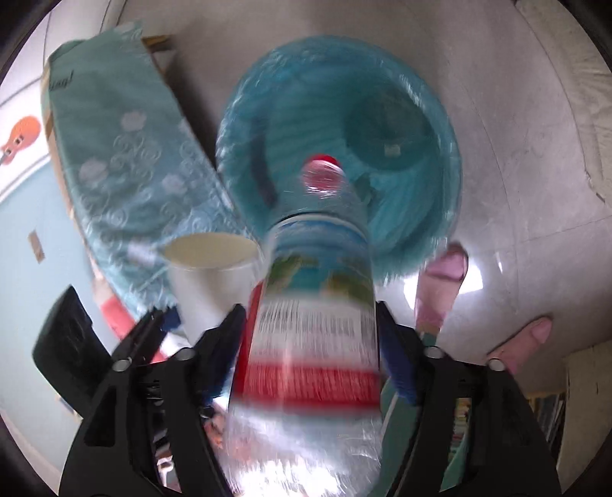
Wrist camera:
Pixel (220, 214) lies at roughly 0.50 meters from the camera.
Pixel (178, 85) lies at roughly 0.53 meters from the camera.
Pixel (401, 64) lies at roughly 0.11 meters from the camera.
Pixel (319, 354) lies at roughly 0.07 meters from the camera.
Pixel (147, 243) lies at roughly 0.37 meters from the camera.
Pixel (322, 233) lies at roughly 0.11 meters from the camera.
